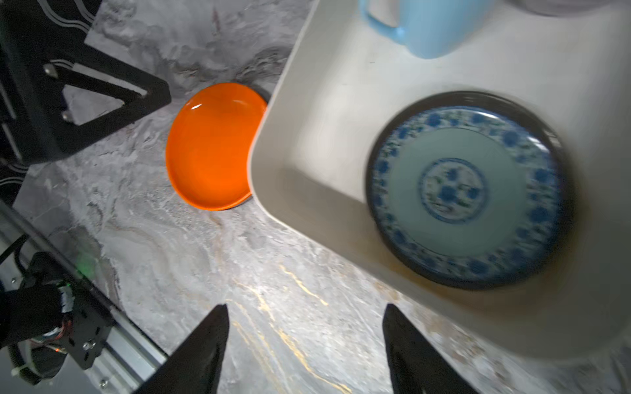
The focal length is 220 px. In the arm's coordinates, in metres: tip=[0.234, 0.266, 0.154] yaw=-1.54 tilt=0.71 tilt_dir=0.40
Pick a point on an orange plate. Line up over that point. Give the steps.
Orange plate: pixel (215, 125)
Where the gripper would land: (343, 267)
Error right in the picture ≈ -0.163 m
Error up in the picture ≈ 0.168 m
Picture right, in the arm's axes = (cos(yaw), sin(yaw)) = (cos(-1.54), sin(-1.54)) = (0.031, -1.000)
Picture up, in the arm's axes = (-sin(yaw), cos(yaw)) = (1.000, 0.031)
Move = error right · picture right + error up · picture up = -0.163 · (0.031, -1.000) + 0.168 · (1.000, 0.031) = (0.163, 0.168) m
Goal = tip + move = (0.234, 0.266) + (0.163, 0.168) = (0.397, 0.434) m
Distance to move = √(0.163² + 0.168²) = 0.234 m
Lined up before the move (within 0.02 m)? 0.234 ≥ 0.02, so no
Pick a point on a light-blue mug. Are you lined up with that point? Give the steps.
Light-blue mug: pixel (437, 23)
Where the gripper would land: (343, 267)
Error right in the picture ≈ 0.093 m
Error up in the picture ≈ 0.195 m
Picture right, in the arm's axes = (cos(yaw), sin(yaw)) = (cos(-1.54), sin(-1.54)) = (0.031, -1.000)
Picture up, in the arm's axes = (-sin(yaw), cos(yaw)) = (1.000, 0.031)
Move = error right · picture right + error up · picture up = 0.093 · (0.031, -1.000) + 0.195 · (1.000, 0.031) = (0.198, -0.087) m
Goal = tip + move = (0.234, 0.266) + (0.198, -0.087) = (0.432, 0.179) m
Distance to move = √(0.198² + (-0.087)²) = 0.216 m
Lined up (within 0.02 m)? 0.216 ≥ 0.02, so no
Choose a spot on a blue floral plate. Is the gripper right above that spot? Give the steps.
Blue floral plate: pixel (470, 190)
Where the gripper would land: (343, 267)
Error right in the picture ≈ 0.115 m
Error up in the picture ≈ 0.067 m
Picture right, in the arm's axes = (cos(yaw), sin(yaw)) = (cos(-1.54), sin(-1.54)) = (0.031, -1.000)
Picture up, in the arm's axes = (-sin(yaw), cos(yaw)) = (1.000, 0.031)
Move = error right · picture right + error up · picture up = 0.115 · (0.031, -1.000) + 0.067 · (1.000, 0.031) = (0.071, -0.113) m
Goal = tip + move = (0.234, 0.266) + (0.071, -0.113) = (0.305, 0.153) m
Distance to move = √(0.071² + (-0.113)²) = 0.133 m
Lined up (within 0.02 m)? 0.133 ≥ 0.02, so no
